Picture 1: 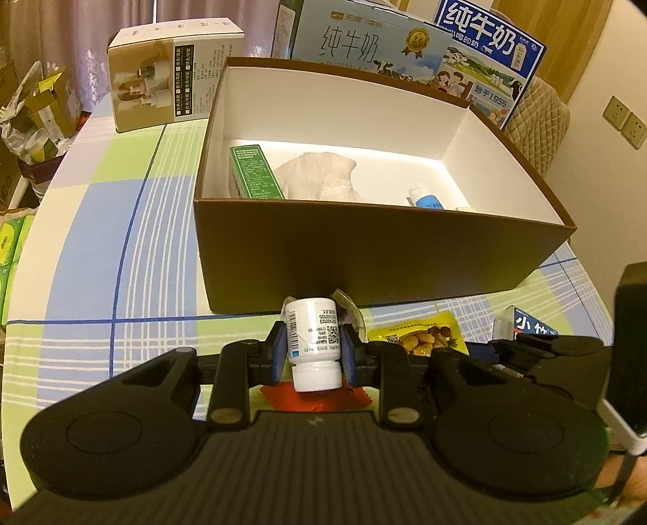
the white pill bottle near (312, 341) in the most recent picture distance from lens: 0.14 m.
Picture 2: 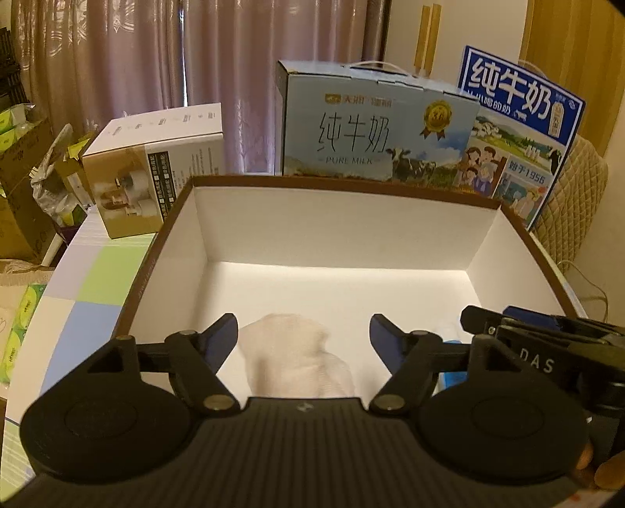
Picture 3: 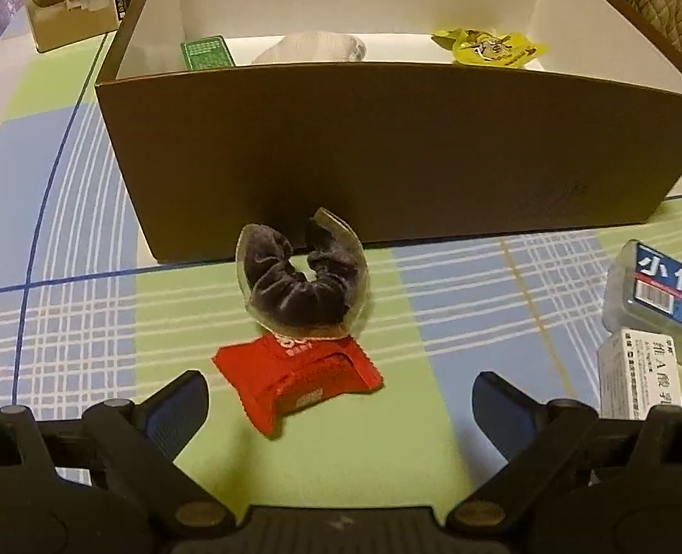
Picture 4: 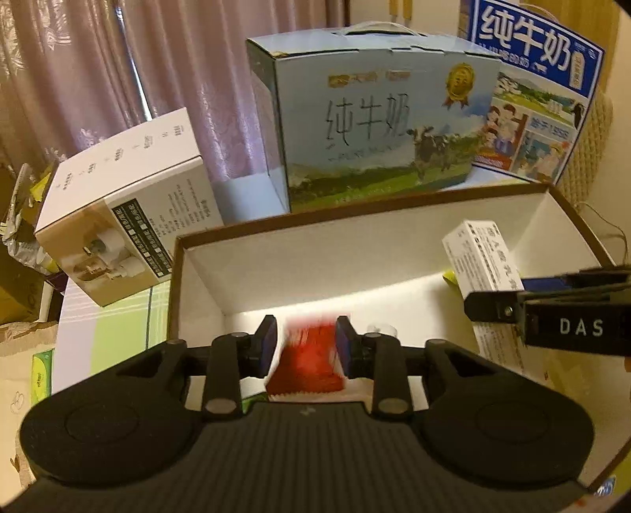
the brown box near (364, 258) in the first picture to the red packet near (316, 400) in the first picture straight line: 0.10 m.
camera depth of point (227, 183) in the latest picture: 0.40 m.
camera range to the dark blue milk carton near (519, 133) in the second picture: 0.35 m.
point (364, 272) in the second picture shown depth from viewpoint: 0.34 m.
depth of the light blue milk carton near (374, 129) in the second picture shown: 0.33 m.
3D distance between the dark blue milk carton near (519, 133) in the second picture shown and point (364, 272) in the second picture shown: 0.35 m.
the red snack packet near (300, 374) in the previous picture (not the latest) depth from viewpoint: 0.21 m.
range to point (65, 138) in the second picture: 0.66 m.
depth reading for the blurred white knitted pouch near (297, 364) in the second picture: 0.20 m.
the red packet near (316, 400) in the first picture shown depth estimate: 0.18 m.
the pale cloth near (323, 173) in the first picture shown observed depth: 0.26 m.
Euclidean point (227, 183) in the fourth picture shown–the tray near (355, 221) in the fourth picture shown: 0.25 m.
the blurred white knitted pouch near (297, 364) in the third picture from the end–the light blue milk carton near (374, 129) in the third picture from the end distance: 0.28 m.
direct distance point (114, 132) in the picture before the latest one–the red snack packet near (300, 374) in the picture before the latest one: 0.13 m.
